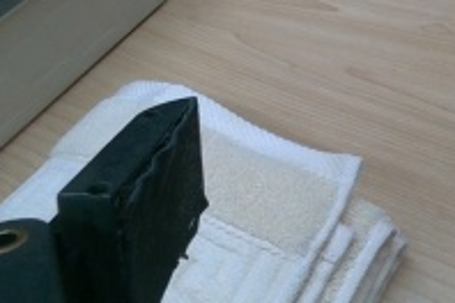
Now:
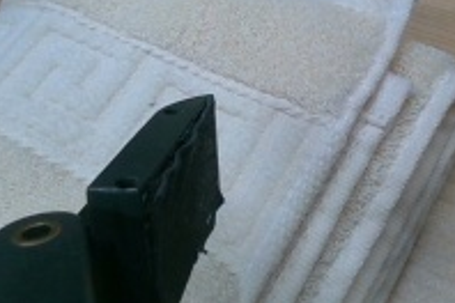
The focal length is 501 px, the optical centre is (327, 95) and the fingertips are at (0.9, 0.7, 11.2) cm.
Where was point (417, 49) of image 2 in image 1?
[359, 204]
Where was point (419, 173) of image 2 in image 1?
[359, 294]
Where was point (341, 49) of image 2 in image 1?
[307, 206]
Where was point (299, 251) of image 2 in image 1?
out of view
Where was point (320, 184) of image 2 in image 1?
out of view
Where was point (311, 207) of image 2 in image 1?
out of view
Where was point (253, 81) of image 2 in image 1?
[246, 227]
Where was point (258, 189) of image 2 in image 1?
out of view
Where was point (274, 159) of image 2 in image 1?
[259, 285]
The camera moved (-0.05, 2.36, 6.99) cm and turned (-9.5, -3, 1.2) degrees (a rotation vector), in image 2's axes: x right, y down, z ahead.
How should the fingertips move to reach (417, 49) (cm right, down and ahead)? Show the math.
In image 1: (359, 204)
Lens distortion: small
Corrected for the turn = (359, 204) rotated by (9.5, 3, -1.2) degrees = (386, 119)
Shift in y = 119 - 49 = 70 px
Pixels from centre = 119 - 95 = 24 px
Depth = (focal length * move down - pixels from centre * move ahead) / shift = (501 * 2.36 - 24 * 6.99) / 70 = (1182.36 - 167.76) / 70 = 1014.6 / 70 = 14.5 cm
Right of the camera = (x - centre x) * depth / focal length = (417 - 327) * 14.5 / 501 = 2.6 cm
Down from the camera = (y - centre y) * depth / focal length = (49 - 95) * 14.5 / 501 = -1.3 cm
Offset = (right, down, depth) - fingertips = (2.6, -1.3, 14.5) - (0.9, 0.7, 11.2) = (1.7, -2.0, 3.3) cm
If I closed now, would that point be between the fingertips? no
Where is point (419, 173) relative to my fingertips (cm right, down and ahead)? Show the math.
In image 1: (359, 294)
Lens distortion: small
Corrected for the turn = (359, 294) rotated by (9.5, 3, -1.2) degrees = (386, 203)
Shift in x = 386 - 419 = -33 px
Pixels from centre = 386 - 327 = 59 px
Depth = (focal length * move right - pixels from centre * move ahead) / shift = (501 * (-0.05) - 59 * 6.99) / (-33) = (-25.05 - 412.41) / (-33) = -437.46 / (-33) = 13.3 cm
Right of the camera = (x - centre x) * depth / focal length = (419 - 327) * 13.3 / 501 = 2.4 cm
Down from the camera = (y - centre y) * depth / focal length = (173 - 95) * 13.3 / 501 = 2.1 cm
Offset = (right, down, depth) - fingertips = (2.4, 2.1, 13.3) - (0.9, 0.7, 11.2) = (1.5, 1.4, 2.1) cm
If I closed now, would that point be between the fingertips? no
